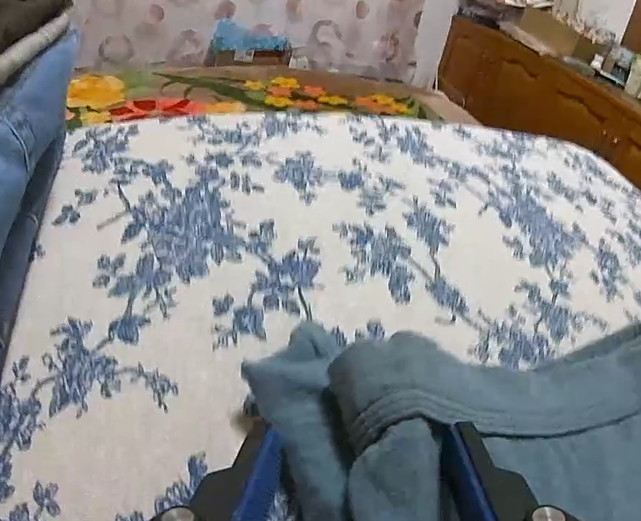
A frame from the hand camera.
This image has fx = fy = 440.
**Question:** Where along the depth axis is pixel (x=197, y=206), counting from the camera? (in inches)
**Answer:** about 9.2 in

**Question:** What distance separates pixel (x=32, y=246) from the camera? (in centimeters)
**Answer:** about 19.4 cm

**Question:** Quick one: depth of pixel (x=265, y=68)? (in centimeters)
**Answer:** about 132.9 cm

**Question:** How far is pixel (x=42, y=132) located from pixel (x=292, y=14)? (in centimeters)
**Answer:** about 190.6 cm

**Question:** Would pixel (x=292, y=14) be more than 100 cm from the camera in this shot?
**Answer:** yes

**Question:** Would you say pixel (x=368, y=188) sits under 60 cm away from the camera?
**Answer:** yes

